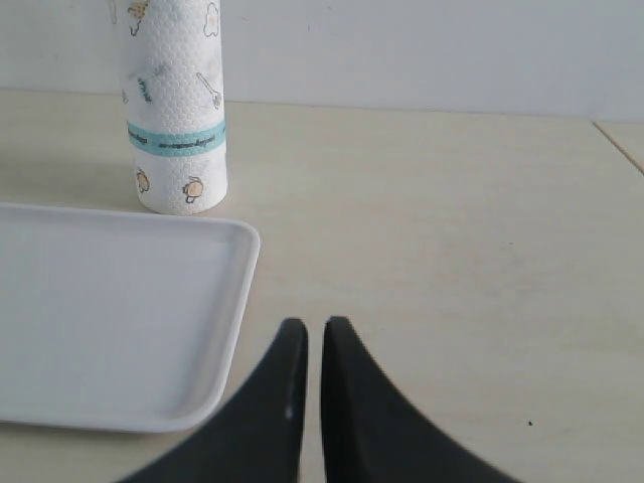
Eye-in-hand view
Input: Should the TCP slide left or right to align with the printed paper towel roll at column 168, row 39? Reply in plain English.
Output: Left, that's it.
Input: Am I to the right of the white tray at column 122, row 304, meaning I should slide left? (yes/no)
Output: Yes.
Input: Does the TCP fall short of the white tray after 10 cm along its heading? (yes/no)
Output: Yes.
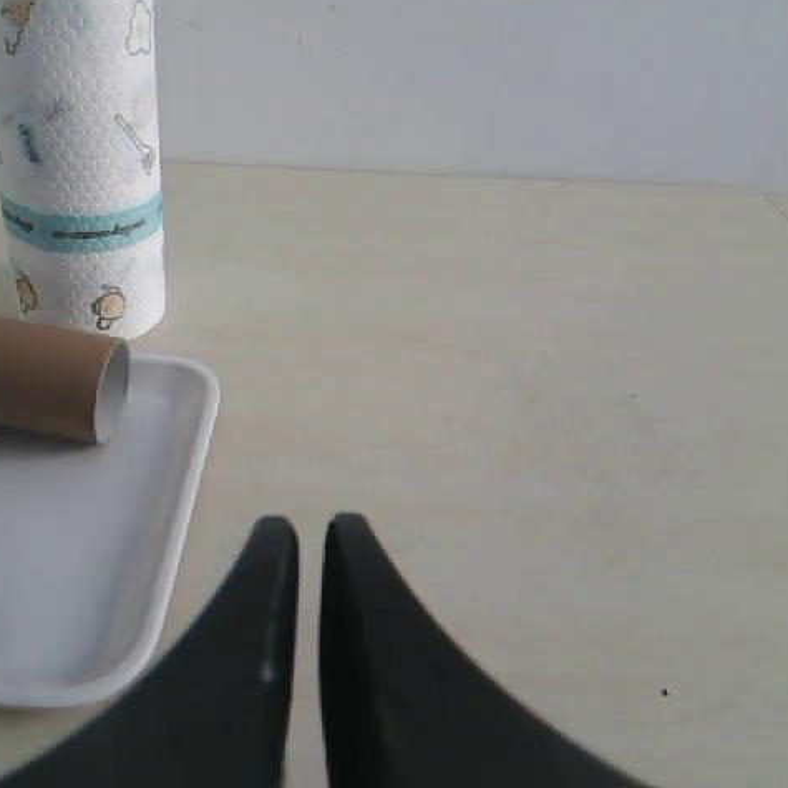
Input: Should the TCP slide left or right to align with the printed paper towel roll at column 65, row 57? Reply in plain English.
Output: Left, that's it.
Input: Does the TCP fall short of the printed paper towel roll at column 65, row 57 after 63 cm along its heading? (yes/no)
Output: No.
